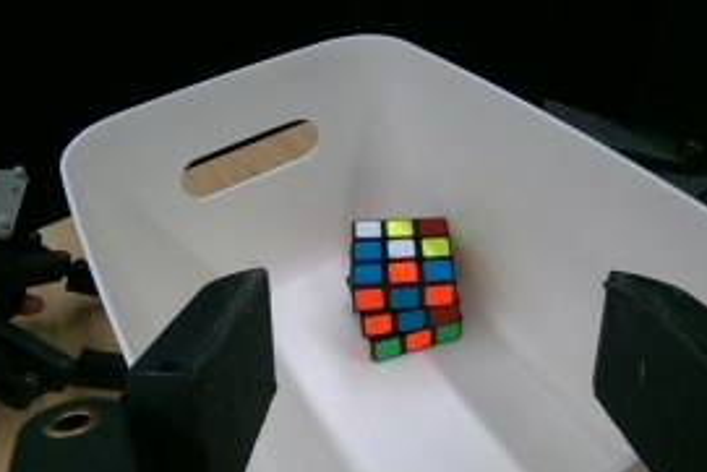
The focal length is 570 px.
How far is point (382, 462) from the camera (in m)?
0.293
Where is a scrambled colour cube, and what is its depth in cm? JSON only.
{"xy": [400, 277], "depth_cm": 30.1}
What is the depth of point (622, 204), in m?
0.220
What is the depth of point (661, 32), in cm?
118.0
